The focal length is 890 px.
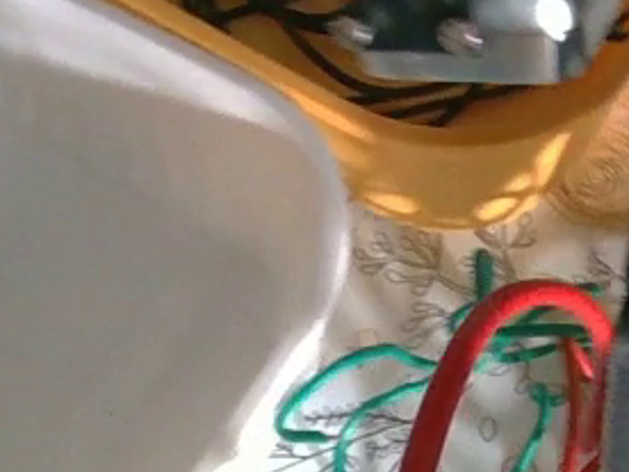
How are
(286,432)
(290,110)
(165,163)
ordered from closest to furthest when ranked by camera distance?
1. (290,110)
2. (286,432)
3. (165,163)

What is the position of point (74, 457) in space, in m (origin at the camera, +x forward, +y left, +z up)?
(0.237, 0.063, -0.058)

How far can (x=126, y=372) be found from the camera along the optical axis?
0.247 metres

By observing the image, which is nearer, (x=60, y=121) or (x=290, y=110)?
(x=290, y=110)

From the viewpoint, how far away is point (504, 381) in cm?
23.8

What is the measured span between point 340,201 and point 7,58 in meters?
0.131

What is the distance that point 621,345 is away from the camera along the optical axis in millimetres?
125

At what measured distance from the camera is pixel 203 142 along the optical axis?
0.240 metres

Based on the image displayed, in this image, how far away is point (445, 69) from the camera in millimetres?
145

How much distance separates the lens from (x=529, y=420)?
0.232m

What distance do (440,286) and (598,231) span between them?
5.0cm

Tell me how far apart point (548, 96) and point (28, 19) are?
0.474ft

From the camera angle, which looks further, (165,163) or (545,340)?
(165,163)

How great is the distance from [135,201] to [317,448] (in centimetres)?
9.4

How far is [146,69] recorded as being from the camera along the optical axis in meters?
0.231

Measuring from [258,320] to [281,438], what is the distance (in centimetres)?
3.4

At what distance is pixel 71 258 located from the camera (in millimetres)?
266

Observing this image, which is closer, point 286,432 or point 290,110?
point 290,110

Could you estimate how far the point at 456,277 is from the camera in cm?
25.5

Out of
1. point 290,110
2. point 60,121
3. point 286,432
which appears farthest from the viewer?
point 60,121

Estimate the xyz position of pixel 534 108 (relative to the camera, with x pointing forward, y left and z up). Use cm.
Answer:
(25.6, -6.4, 3.7)

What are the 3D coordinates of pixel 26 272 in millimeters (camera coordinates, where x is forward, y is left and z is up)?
(266, 84, -11)

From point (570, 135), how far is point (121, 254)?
132 millimetres
